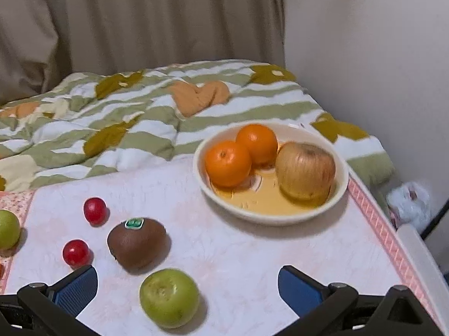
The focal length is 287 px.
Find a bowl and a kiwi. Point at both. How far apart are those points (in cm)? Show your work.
Bowl: pixel (273, 220), depth ≈ 28.1 cm
Kiwi: pixel (138, 243), depth ≈ 28.1 cm
Difference across the image ≈ 13.9 cm
Depth difference = 28.1 − 28.1 = 0.0 cm
Total distance = √(difference across the image² + depth difference²) = √(13.9² + 0.0²) = 13.9 cm
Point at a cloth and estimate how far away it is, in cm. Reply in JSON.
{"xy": [239, 255], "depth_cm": 29.5}
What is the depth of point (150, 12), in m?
1.171
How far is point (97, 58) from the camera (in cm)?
130.5
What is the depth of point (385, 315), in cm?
6.3
